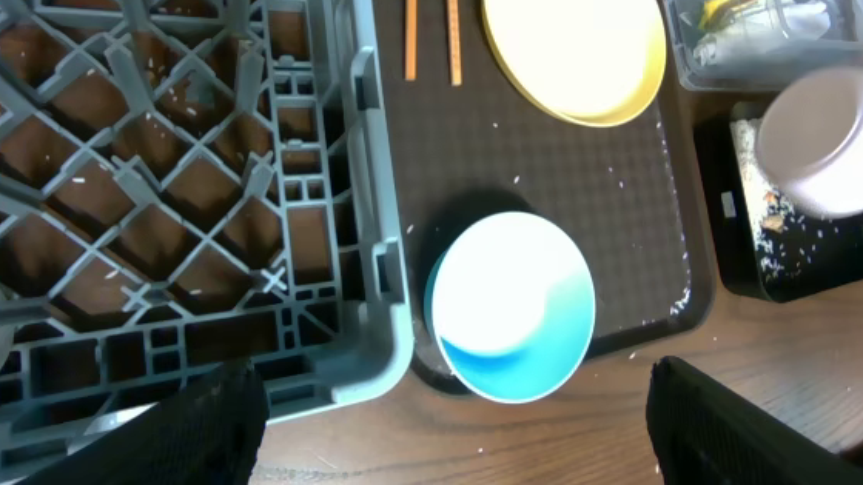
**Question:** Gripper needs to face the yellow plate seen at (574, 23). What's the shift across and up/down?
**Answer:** Right: 0.106 meters / up: 0.026 meters.

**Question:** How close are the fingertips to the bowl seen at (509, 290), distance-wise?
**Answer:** 0.272 meters.

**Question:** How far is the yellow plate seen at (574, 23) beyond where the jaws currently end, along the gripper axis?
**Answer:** 0.383 meters.

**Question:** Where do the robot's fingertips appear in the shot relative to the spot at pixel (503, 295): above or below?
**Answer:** Below.

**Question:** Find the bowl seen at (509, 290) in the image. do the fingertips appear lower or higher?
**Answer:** Lower.

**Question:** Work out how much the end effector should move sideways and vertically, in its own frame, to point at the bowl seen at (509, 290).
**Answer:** Right: 0.044 meters / down: 0.140 meters.

